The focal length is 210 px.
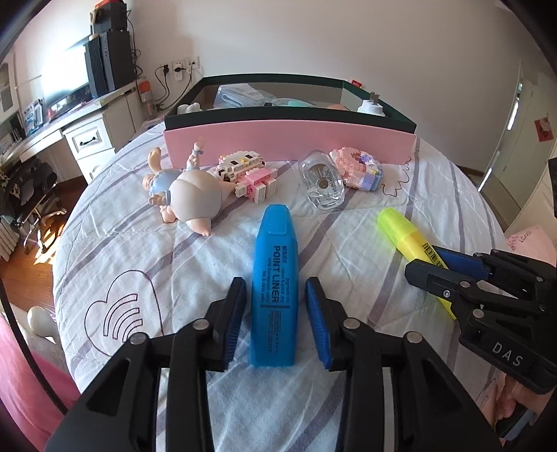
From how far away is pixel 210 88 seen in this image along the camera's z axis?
1.054 feet

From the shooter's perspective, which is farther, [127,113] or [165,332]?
[127,113]

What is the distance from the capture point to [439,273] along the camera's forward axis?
101 millimetres

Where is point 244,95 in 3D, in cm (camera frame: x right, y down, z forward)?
(-3.5, -16.3, 22.4)

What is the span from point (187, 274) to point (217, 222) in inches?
1.82

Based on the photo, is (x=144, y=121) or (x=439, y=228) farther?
(x=144, y=121)

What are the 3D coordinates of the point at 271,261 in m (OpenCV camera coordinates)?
(-0.001, 0.018, 0.115)

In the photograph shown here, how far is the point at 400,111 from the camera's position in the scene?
1299mm

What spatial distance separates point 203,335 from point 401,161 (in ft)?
0.901

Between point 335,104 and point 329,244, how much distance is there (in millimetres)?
360

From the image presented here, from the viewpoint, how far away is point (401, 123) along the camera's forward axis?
0.622 feet

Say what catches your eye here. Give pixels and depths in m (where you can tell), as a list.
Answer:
- pastel brick-built ring (359,169)
- blue highlighter marker (275,296): 0.104 m
- pig-like plastic doll (188,195): 0.130 m
- pink-and-white brick-built toy (241,172): 0.161 m

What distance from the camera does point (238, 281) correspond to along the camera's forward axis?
0.364ft

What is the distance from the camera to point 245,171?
0.536 feet

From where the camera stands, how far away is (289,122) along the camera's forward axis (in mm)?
182

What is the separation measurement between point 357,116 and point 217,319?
21.2 centimetres

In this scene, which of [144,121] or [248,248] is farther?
[144,121]

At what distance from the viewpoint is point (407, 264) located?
0.125 metres
